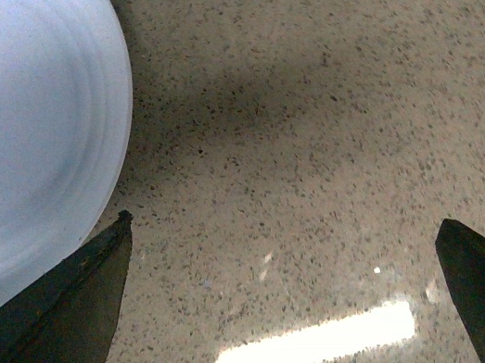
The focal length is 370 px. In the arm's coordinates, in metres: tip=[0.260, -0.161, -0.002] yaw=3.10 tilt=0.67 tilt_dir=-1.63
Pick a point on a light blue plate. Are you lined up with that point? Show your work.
Light blue plate: pixel (27, 115)
Where the gripper would land, going straight down: (259, 214)
Gap right in the picture ≈ -0.124 m
Gap up in the picture ≈ 0.050 m
Picture right, in the arm's axes = (cos(yaw), sin(yaw)) = (cos(3.10), sin(3.10)) = (-0.999, 0.042)
Picture up, in the arm's axes = (-sin(yaw), cos(yaw)) = (-0.042, -0.999)
Move = gap right * picture right + gap up * picture up = -0.124 * (-0.999, 0.042) + 0.050 * (-0.042, -0.999) = (0.122, -0.055) m
Target = tip + move = (0.260, -0.161) + (0.122, -0.055) = (0.382, -0.216) m
Distance to move = sqrt(0.122^2 + (-0.055)^2) = 0.134 m
Lined up (within 0.02 m)? 0.134 >= 0.02, so no
